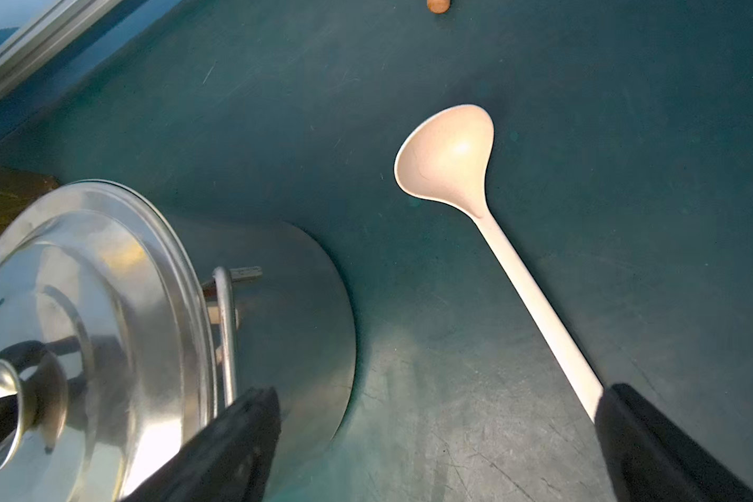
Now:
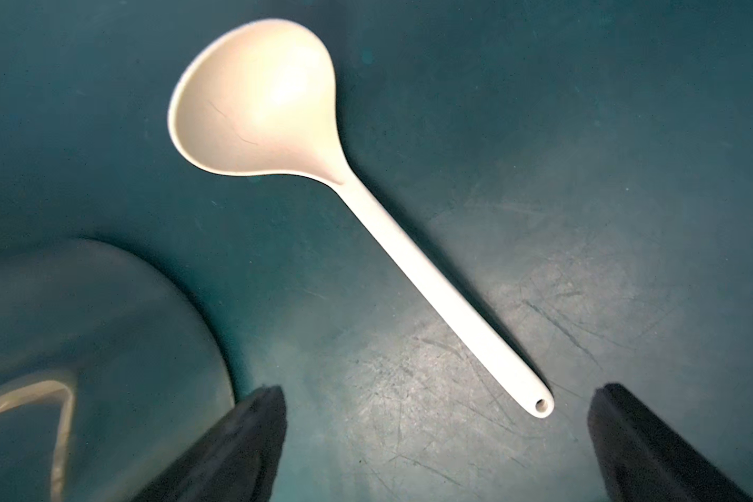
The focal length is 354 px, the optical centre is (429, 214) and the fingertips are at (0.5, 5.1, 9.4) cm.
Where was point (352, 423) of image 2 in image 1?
[444, 413]
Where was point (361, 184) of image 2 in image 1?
[494, 221]
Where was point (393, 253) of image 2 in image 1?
[510, 274]
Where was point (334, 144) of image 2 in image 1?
[480, 190]
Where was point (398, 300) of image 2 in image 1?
[503, 316]
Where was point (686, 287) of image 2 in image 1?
out of view
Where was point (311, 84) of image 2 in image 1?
[475, 148]
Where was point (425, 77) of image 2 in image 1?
[554, 156]
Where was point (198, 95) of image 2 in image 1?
[413, 143]
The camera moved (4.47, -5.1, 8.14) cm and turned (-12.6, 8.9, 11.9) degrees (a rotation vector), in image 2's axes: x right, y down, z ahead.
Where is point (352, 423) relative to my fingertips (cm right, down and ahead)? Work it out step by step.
Match in image 1: (444, 413)
Lens distortion: small
With the camera's turn undone = (444, 413) rotated by (12.6, -8.9, -11.9) degrees = (420, 319)
Shift in y = 319 - 423 = -104 px
Pixels from centre = 319 - 214 = 105 px
Depth = (focal length × move down - pixels from centre × move ahead) / shift = (354 × (-5.1) - 105 × 8.14) / (-104) = (-1805.4 - 854.7) / (-104) = -2660.1 / (-104) = 25.6 cm
Right of the camera ≈ -5.6 cm
Down from the camera ≈ 14.1 cm
Offset = (right, down, depth) - fingertips = (-5.6, 14.1, 25.6) - (0.5, 5.1, 9.4) = (-6.1, 9.0, 16.2) cm
If I closed now, would that point be between the fingertips? no
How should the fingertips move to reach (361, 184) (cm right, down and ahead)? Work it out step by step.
Match in image 1: (494, 221)
Lens distortion: small
With the camera's turn undone = (494, 221) rotated by (12.6, -8.9, -11.9) degrees = (431, 135)
Shift in x = 431 - 361 = 70 px
Pixels from centre = 431 - 429 = 2 px
Depth = (focal length × move right - pixels from centre × move ahead) / shift = (354 × 4.47 - 2 × 8.14) / 70 = (1582.38 - 16.28) / 70 = 1566.1 / 70 = 22.4 cm
Right of the camera = (x - centre x) × depth / focal length = (361 - 429) × 22.4 / 354 = -4.3 cm
Down from the camera = (y - centre y) × depth / focal length = (184 - 214) × 22.4 / 354 = -1.9 cm
Offset = (right, down, depth) - fingertips = (-4.3, -1.9, 22.4) - (0.5, 5.1, 9.4) = (-4.8, -7.0, 13.0) cm
If I closed now, would that point be between the fingertips? no
